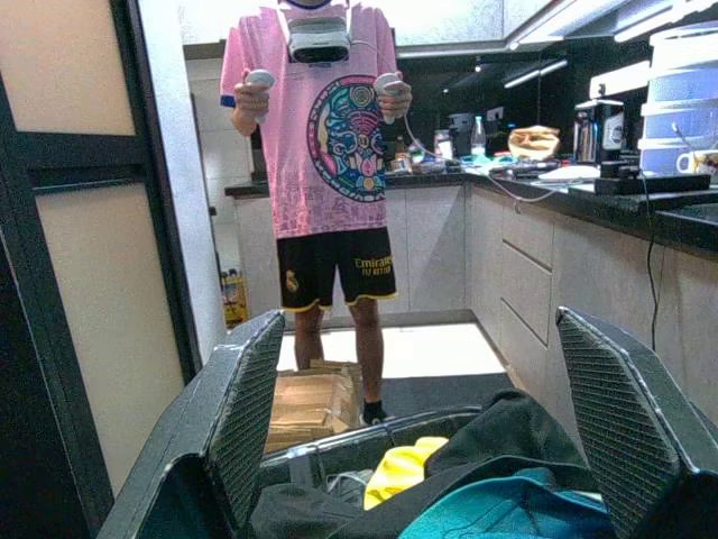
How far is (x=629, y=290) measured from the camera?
0.977m

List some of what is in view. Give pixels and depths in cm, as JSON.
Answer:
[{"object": "person", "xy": [320, 168], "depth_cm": 125.4}]

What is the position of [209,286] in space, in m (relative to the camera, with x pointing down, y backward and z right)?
(0.046, -1.198, -0.408)

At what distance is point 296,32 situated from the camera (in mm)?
1166

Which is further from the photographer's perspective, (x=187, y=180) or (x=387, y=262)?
(x=387, y=262)

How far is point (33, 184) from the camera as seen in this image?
706mm

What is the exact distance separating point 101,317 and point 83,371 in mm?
100

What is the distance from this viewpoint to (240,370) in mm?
83

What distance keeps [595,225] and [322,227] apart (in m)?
0.688

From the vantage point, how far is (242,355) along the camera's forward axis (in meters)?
0.087

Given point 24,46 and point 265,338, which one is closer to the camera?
point 265,338

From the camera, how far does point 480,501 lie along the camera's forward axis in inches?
8.70

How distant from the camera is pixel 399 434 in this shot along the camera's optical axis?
1.342ft

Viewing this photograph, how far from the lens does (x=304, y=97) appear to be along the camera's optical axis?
1237mm

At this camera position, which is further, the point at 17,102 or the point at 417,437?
the point at 17,102

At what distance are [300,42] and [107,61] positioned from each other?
0.466 meters

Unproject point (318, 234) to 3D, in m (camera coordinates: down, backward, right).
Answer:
(-0.098, -1.295, -0.134)

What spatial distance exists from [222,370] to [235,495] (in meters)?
0.021
